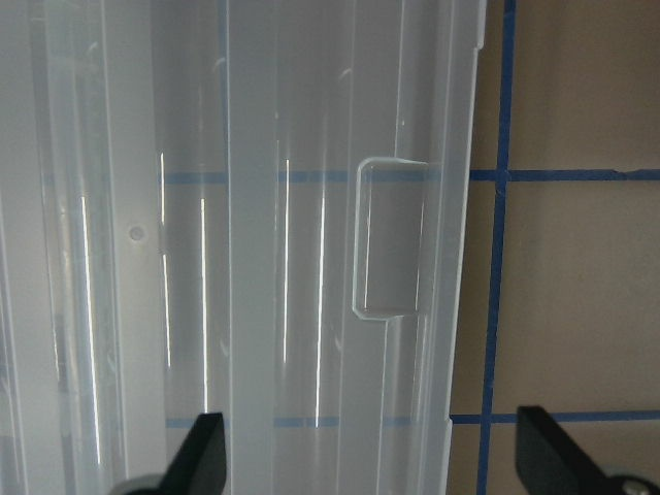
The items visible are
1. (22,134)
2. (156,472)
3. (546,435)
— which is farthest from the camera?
(156,472)

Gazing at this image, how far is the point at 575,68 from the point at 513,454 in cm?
37.3

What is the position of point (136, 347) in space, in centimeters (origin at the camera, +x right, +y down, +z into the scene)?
(-17.6, 9.0, 43.3)

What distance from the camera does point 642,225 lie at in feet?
1.455

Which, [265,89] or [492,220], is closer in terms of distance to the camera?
[265,89]

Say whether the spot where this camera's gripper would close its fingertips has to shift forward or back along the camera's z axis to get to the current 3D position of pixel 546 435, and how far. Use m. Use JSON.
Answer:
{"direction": "back", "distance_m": 0.034}

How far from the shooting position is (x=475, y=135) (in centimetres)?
42.7

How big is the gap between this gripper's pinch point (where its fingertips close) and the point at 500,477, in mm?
408

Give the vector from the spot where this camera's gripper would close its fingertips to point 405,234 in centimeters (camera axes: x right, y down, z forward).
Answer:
(5.0, -6.8, 24.2)

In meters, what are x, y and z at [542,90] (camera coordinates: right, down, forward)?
(0.185, -0.138, 0.420)

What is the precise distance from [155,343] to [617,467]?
1.553 feet

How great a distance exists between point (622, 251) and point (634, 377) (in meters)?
0.131

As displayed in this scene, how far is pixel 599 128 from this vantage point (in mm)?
427

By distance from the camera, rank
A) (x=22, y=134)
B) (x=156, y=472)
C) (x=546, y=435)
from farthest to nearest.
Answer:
(x=156, y=472) → (x=22, y=134) → (x=546, y=435)

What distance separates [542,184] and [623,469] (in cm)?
31.2

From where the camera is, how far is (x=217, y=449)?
0.448 ft

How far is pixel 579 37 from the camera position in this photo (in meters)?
0.412

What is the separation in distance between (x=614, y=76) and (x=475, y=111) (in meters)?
0.124

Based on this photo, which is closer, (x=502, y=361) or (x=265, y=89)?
(x=265, y=89)

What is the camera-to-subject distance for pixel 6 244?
1.313 ft

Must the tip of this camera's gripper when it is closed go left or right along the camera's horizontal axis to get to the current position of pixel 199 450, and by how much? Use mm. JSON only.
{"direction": "left", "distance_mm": 46}

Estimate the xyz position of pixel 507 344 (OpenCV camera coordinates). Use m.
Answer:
(0.169, 0.094, 0.463)

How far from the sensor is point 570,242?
1.461ft

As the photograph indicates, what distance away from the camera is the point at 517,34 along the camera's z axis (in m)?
0.411

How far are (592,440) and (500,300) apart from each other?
0.182 meters

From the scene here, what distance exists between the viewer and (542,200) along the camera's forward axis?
1.436 feet

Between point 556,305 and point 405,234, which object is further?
point 556,305
